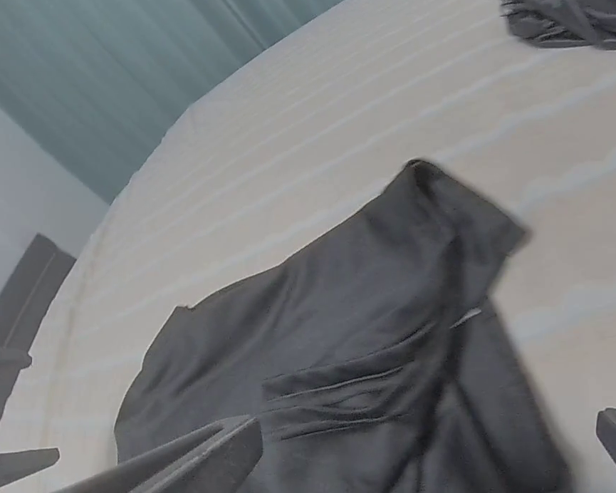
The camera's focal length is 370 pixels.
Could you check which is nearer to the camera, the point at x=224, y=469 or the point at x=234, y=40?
The point at x=224, y=469
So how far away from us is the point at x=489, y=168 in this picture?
22.0 cm
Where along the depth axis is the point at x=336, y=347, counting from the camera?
19.9 cm
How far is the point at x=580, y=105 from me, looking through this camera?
19.5 cm
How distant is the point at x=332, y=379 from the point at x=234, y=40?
177.5 cm
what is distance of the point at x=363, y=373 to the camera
17.8 cm
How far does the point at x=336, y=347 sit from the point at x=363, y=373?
2.6 cm
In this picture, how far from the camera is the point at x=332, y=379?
18.4 cm
